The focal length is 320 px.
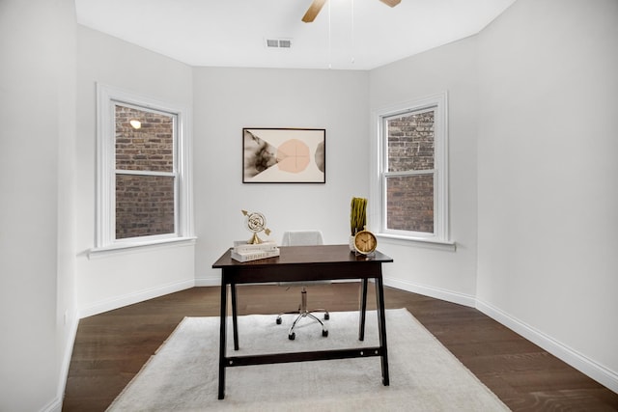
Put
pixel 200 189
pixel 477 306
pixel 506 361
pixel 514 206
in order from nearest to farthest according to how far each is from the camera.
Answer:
pixel 506 361 → pixel 514 206 → pixel 477 306 → pixel 200 189

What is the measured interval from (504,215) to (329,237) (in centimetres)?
205

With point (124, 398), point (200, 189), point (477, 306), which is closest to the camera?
point (124, 398)

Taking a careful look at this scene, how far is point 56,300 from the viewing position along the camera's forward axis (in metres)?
1.74

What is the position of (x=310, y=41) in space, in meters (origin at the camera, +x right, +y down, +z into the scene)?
(0.02, -1.81, 3.52)

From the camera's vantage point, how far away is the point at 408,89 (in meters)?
3.91

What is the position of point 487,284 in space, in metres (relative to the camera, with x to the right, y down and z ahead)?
(1.79, 0.79, 3.24)

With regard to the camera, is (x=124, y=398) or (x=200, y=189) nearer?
(x=124, y=398)

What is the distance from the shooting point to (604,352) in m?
2.00

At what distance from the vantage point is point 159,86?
380 cm

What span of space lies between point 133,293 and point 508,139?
4.10m

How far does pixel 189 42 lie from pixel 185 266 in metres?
2.63

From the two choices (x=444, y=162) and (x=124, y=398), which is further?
(x=444, y=162)

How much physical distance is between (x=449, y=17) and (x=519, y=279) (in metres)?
2.50

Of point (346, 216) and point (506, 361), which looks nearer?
point (506, 361)

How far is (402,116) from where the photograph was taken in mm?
4047

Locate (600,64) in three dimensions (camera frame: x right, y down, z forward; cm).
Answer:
(184, -90, 204)

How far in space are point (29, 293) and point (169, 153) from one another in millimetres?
2619

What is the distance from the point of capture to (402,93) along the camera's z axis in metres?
3.97

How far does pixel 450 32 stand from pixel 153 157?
357 cm

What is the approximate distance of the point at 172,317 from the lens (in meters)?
3.12

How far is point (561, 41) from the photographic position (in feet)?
7.66

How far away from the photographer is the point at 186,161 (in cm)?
402
